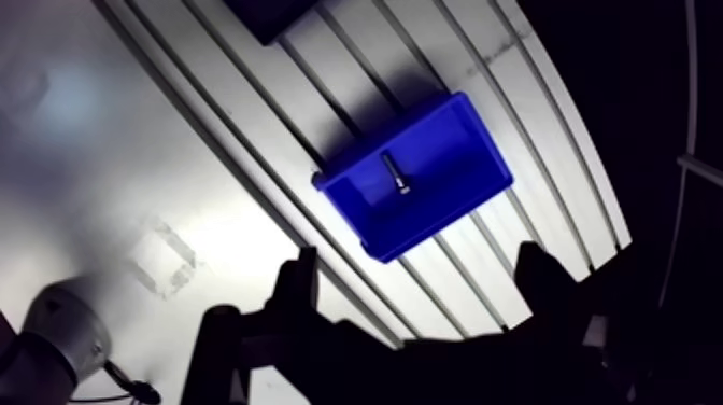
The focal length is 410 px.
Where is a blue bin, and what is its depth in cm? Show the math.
Location: (438, 143)
Edges: (382, 128), (445, 226)
Size in the image = √((445 - 382)² + (226 - 128)²) = 117 px
Actual size ≈ 11.1 cm
Distance = focal length · actual size / size in the image = 410 · 11.1 / 117 = 38.9 cm
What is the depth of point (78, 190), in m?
0.434
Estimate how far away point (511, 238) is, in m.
0.473
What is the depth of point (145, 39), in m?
0.384
